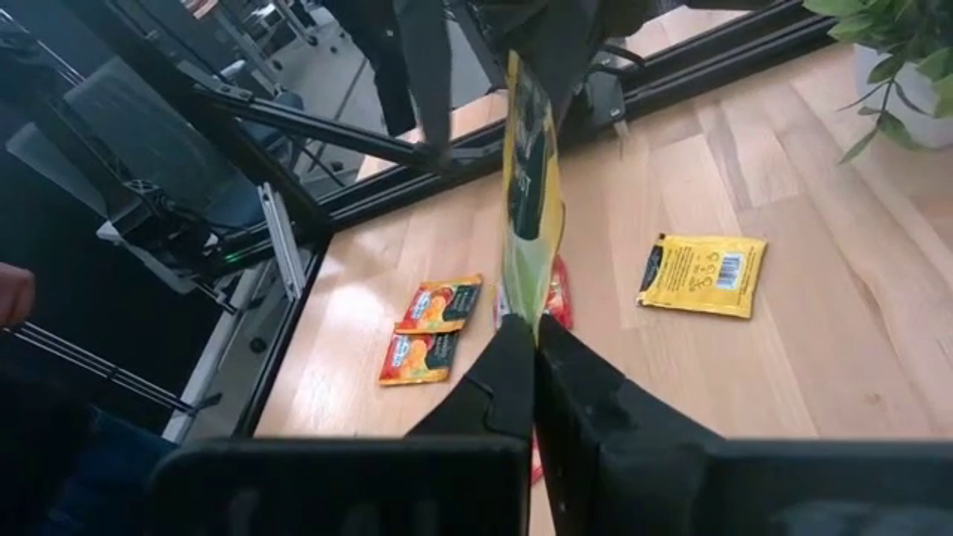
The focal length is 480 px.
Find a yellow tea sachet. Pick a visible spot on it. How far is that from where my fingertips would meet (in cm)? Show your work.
Where the fingertips would meet: pixel (520, 347), depth ~ 10.9 cm
Yellow tea sachet: pixel (700, 277), depth ~ 33.5 cm
Forward = object depth - fingertip depth = 33.5 - 10.9 = 22.6 cm
Right of the fingertips ~ 14.7 cm
Down from the fingertips ~ -1.0 cm
Distance = sqrt(forward**2 + right**2 + down**2) = sqrt(22.6**2 + 14.7**2 + (-1.0)**2) = 27.0 cm
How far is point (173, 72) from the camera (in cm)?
50.8
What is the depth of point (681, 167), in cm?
41.7
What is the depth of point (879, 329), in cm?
26.4
